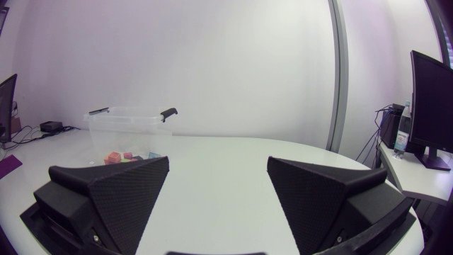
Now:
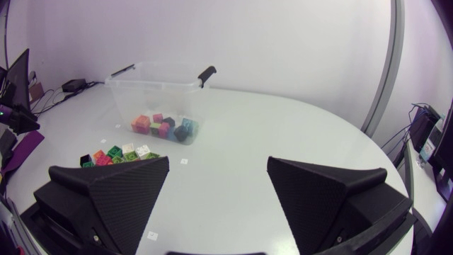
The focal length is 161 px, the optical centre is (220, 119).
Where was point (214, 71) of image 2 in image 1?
[175, 112]
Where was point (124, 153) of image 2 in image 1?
hidden
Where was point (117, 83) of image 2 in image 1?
[94, 117]
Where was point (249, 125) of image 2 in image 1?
[211, 160]
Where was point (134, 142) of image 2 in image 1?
hidden
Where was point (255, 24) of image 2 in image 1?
[213, 73]
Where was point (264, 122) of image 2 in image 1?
[226, 157]
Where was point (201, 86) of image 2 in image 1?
[163, 121]
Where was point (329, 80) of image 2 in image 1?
[287, 113]
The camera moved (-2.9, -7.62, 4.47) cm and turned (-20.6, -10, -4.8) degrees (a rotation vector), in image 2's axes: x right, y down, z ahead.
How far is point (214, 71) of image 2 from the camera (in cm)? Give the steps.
Match in image 1: (175, 112)
Lens distortion: small
Corrected for the turn = (175, 112) rotated by (20.6, 10, 4.8) degrees = (205, 49)
Parallax in y = 49 - 71 = -22 px
Pixels from centre = 49 - 119 = -70 px
Depth = (focal length * move down - pixels from centre * move ahead) / parallax = (161 * (-7.62) - (-70) * 4.47) / (-22) = (-1226.82 - (-312.9)) / (-22) = -913.92 / (-22) = 41.5 cm
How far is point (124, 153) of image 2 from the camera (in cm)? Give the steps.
Match in image 1: hidden, so can't triangulate
Estimated depth: about 34.7 cm
